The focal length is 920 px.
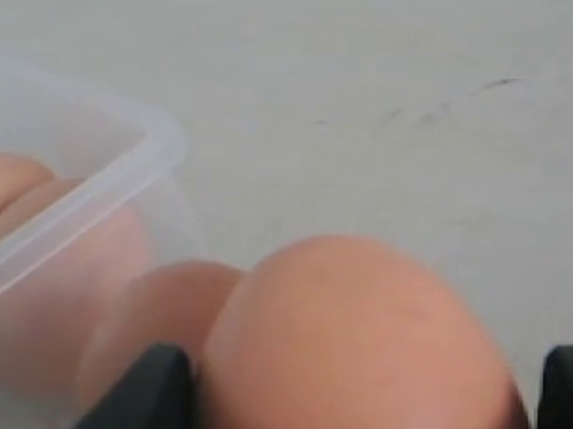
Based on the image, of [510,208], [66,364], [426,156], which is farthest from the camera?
[426,156]

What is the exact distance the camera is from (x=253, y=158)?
0.31 m

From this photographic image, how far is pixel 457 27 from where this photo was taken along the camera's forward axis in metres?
0.34

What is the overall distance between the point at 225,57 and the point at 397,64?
87 millimetres

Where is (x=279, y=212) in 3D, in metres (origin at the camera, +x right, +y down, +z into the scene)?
(-0.002, -0.001, 0.282)

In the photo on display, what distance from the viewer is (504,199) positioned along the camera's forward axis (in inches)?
9.85

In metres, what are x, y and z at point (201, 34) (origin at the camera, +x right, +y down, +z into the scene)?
(-0.038, -0.081, 0.417)

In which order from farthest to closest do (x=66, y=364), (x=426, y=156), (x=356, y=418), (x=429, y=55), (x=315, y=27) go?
(x=315, y=27) → (x=429, y=55) → (x=426, y=156) → (x=66, y=364) → (x=356, y=418)

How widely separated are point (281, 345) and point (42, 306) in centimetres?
11.3

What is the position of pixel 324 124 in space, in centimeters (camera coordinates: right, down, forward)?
(1.3, -3.1, 31.6)

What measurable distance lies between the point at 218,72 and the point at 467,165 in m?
0.14

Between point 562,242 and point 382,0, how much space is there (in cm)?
18.6

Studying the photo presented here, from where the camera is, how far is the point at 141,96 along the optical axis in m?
0.38

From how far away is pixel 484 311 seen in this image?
0.22m

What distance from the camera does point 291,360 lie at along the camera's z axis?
0.333ft

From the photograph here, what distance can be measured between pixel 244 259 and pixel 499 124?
0.291ft

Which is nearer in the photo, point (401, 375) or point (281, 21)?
point (401, 375)

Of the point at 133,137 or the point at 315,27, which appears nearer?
the point at 133,137

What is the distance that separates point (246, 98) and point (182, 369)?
0.24m

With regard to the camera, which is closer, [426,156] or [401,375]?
[401,375]

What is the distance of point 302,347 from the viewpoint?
0.334 feet

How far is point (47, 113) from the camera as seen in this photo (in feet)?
0.88

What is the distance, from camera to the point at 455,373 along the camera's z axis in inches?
3.97
